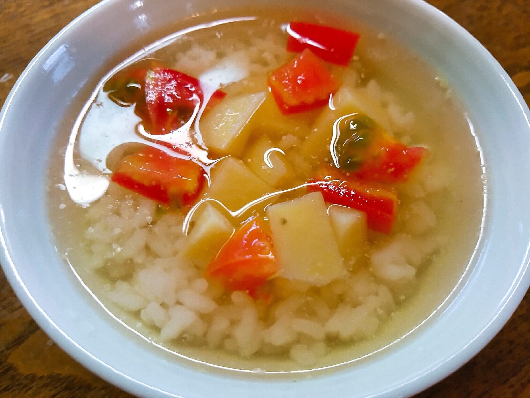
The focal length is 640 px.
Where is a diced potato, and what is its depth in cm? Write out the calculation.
Pixel: (306, 241)
Opposite edges: (290, 200), (323, 285)
Apparent size = sqrt((323 - 290)**2 + (285 - 200)**2) = 91 px
Real size ~ 2.0 cm
Distance from the camera = focal length * real size / apparent size = 640 * 2.0 / 91 = 14.1 cm
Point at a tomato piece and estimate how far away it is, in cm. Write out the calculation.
Pixel: (373, 150)
Opposite edges: (335, 131), (412, 168)
Apparent size = sqrt((412 - 335)**2 + (168 - 131)**2) = 85 px
Real size ~ 2.1 cm
Distance from the camera = focal length * real size / apparent size = 640 * 2.1 / 85 = 15.8 cm
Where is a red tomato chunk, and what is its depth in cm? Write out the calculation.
Pixel: (160, 176)
Opposite edges: (116, 166), (202, 186)
Apparent size = sqrt((202 - 116)**2 + (186 - 166)**2) = 88 px
Real size ~ 2.1 cm
Distance from the camera = focal length * real size / apparent size = 640 * 2.1 / 88 = 15.3 cm
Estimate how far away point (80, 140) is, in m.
0.16
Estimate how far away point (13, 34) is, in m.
0.17
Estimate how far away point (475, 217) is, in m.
0.15
